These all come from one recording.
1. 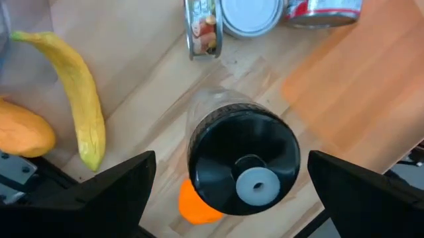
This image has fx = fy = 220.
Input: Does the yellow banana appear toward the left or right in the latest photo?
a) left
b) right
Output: a
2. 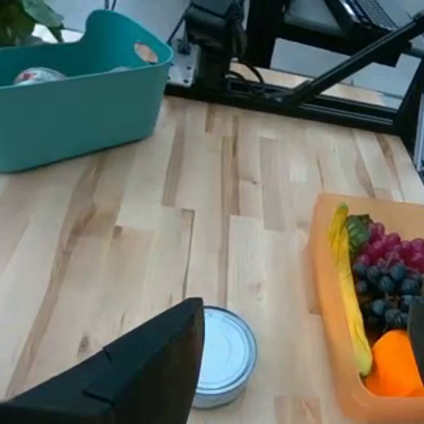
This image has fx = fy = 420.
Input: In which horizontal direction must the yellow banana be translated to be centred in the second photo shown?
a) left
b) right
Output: a
